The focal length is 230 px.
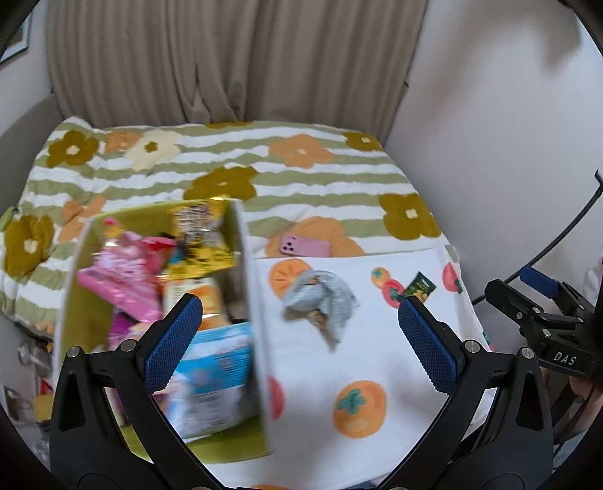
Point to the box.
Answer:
(249, 302)

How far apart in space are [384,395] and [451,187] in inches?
37.96

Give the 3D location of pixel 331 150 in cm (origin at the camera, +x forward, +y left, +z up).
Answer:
(109.1, -14.5, 41.4)

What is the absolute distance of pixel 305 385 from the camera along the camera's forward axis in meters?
0.291

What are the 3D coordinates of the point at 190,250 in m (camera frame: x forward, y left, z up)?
(0.257, 0.135, -0.020)

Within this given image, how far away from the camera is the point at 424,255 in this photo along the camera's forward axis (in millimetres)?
488

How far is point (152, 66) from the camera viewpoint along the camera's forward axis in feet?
2.526

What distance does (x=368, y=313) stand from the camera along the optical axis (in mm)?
385

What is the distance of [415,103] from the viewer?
1.039 m

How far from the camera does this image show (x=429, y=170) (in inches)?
40.72

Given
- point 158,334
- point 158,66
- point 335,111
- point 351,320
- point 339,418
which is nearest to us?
point 158,334

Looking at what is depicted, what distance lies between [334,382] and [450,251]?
68.5 cm

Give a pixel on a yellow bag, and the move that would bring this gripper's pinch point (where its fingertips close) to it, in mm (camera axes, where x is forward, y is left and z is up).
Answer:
[200, 241], offset (133, 124, 25)

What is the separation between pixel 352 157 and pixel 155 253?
1.021 m

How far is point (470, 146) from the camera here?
0.755m

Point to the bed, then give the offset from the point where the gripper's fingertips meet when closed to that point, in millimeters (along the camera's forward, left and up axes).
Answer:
(320, 177), offset (810, -79, 267)

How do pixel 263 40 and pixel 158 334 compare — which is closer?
pixel 158 334

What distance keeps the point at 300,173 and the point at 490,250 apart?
864 millimetres

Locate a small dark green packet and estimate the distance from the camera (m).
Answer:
[420, 287], 0.432 m

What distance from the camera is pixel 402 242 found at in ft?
2.481

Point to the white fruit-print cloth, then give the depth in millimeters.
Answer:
[320, 377], 302 millimeters

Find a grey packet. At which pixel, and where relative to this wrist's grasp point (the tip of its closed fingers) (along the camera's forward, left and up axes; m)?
(324,302), offset (0.195, -0.033, -0.065)

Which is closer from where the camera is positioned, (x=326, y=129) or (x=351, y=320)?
(x=351, y=320)
